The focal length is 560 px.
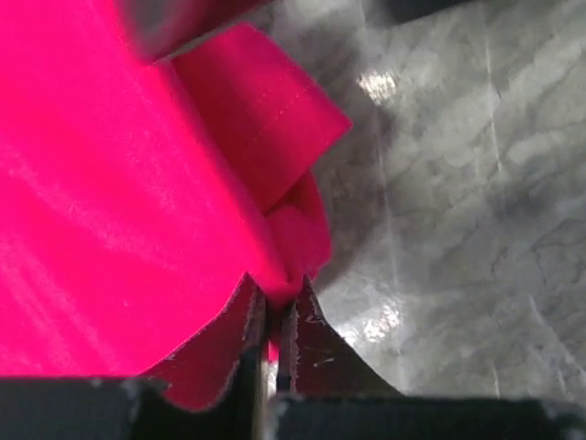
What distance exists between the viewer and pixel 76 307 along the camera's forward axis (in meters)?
0.202

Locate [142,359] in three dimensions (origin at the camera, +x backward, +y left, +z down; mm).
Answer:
(-198, 53, 49)

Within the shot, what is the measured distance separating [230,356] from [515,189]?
0.113 meters

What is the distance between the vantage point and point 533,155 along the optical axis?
0.163m

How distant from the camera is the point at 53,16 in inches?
7.04

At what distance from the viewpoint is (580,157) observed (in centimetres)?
15.9

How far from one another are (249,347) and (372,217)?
0.099m

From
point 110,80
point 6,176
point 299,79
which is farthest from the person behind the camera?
point 6,176

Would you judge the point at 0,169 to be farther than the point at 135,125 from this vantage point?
Yes

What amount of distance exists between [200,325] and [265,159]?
0.224ft

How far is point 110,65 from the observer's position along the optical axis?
17.6cm

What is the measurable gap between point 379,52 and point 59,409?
0.517 ft

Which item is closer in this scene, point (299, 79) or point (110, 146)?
point (299, 79)

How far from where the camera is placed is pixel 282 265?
13.6 centimetres

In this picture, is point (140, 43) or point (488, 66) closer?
point (140, 43)

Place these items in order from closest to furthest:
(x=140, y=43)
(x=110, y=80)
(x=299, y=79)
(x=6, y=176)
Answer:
1. (x=140, y=43)
2. (x=299, y=79)
3. (x=110, y=80)
4. (x=6, y=176)

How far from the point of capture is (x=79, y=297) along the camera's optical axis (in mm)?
201

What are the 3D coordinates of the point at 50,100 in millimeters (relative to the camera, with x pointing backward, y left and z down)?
(-187, 81, -40)

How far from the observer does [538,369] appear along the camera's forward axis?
0.175 metres

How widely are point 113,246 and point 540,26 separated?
0.493 feet

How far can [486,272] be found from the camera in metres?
0.174

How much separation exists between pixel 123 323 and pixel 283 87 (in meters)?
0.102

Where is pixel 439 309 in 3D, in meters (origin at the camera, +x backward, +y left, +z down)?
(-0.181, -0.048, 0.029)
